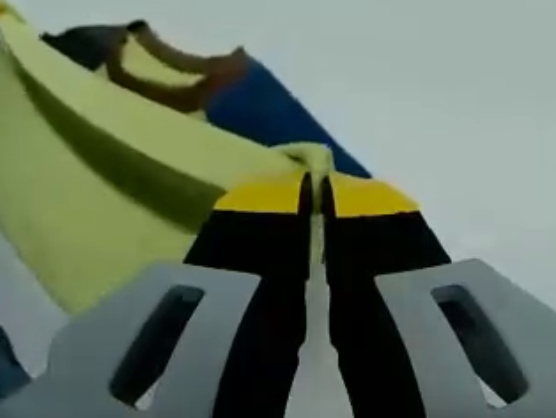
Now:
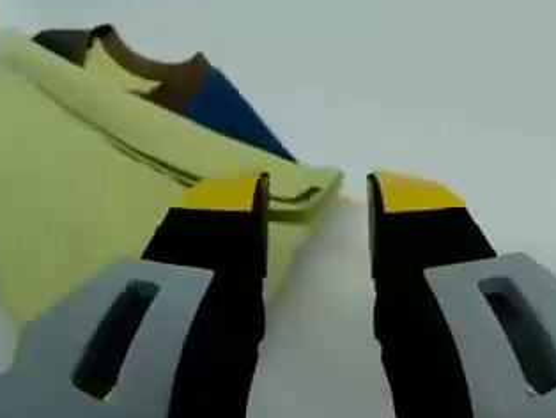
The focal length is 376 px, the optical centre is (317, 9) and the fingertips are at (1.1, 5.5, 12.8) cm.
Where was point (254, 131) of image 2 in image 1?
[301, 125]
